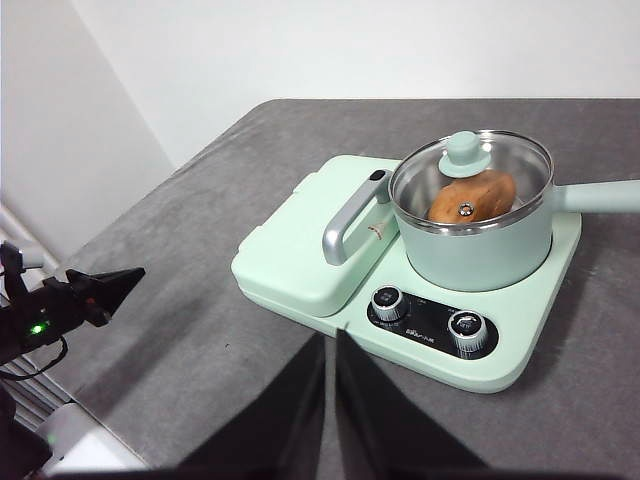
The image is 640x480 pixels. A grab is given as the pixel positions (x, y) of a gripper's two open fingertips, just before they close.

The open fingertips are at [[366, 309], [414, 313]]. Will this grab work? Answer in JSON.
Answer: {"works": true}

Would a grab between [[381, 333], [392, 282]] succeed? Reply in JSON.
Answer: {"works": false, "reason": "blocked"}

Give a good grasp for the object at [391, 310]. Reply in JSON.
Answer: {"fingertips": [[374, 324], [409, 294]]}

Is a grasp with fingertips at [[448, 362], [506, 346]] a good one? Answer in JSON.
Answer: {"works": false, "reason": "slips"}

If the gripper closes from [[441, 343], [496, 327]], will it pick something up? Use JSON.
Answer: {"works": true}

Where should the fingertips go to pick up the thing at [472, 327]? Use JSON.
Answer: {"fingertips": [[438, 338], [498, 330]]}

